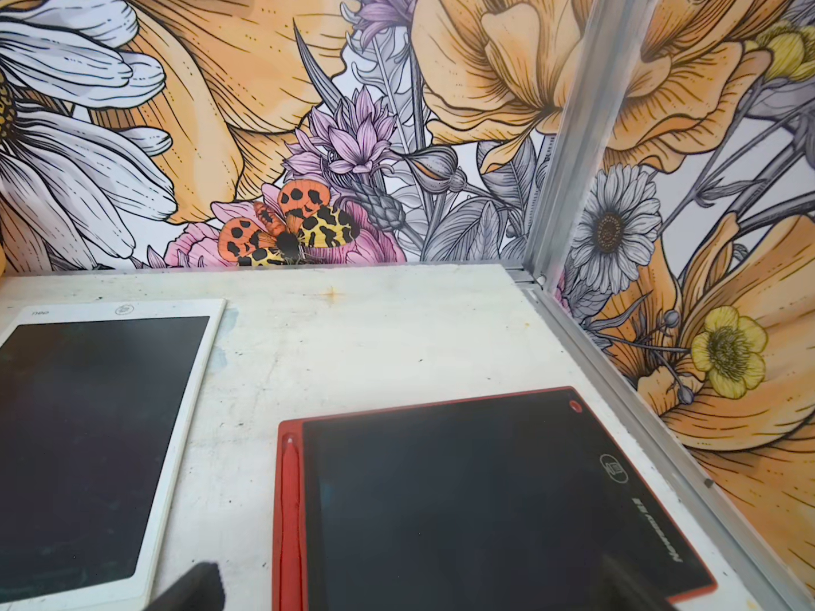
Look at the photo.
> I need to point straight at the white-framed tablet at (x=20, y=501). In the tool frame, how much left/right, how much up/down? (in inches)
left 7.9 inches; down 2.4 inches
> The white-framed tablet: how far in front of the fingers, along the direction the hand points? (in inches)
3.2 inches
